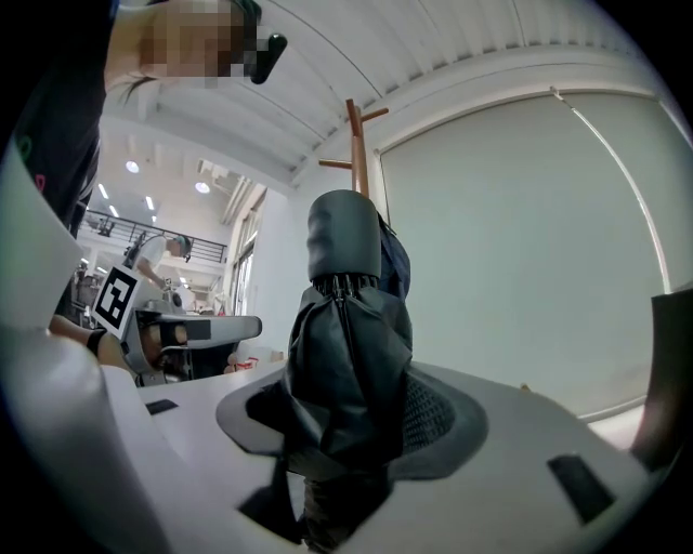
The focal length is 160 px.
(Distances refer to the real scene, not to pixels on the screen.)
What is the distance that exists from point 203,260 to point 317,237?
24.585 feet

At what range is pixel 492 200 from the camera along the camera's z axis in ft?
2.426

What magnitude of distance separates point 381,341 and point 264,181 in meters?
2.377

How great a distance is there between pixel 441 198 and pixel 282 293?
1.751 m

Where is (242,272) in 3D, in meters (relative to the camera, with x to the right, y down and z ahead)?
(-3.090, -0.147, 4.271)

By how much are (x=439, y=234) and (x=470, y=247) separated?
0.212 meters

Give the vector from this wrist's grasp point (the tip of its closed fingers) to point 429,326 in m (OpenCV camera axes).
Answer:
(0.487, 0.238, 0.786)

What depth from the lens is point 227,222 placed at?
5.758m

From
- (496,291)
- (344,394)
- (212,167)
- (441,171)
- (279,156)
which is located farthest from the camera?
(212,167)

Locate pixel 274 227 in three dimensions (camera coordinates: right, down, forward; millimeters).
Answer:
(-1109, -744, 2281)

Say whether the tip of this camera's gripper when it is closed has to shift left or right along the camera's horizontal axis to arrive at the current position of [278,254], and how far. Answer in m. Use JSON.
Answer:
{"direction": "left", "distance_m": 0.887}

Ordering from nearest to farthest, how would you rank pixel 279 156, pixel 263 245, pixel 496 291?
pixel 496 291, pixel 279 156, pixel 263 245

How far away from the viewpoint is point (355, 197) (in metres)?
0.095

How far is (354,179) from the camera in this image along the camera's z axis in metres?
0.307

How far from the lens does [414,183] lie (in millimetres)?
1120

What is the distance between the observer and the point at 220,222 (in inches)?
219.00

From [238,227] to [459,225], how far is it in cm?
697.4

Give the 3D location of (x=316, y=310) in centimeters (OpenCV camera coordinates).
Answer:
(-1.5, 1.6, 7.8)

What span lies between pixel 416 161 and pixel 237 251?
248.23 inches

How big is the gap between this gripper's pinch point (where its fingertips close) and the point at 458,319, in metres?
0.934

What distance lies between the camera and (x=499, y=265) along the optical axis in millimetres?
686

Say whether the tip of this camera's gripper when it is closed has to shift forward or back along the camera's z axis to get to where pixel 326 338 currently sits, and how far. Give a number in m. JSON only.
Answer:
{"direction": "back", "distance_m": 0.033}

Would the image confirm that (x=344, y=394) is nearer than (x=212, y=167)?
Yes

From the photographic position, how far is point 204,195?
4651 mm

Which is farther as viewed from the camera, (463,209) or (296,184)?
(296,184)

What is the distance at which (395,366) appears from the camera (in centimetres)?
7.4

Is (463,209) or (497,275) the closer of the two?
(497,275)
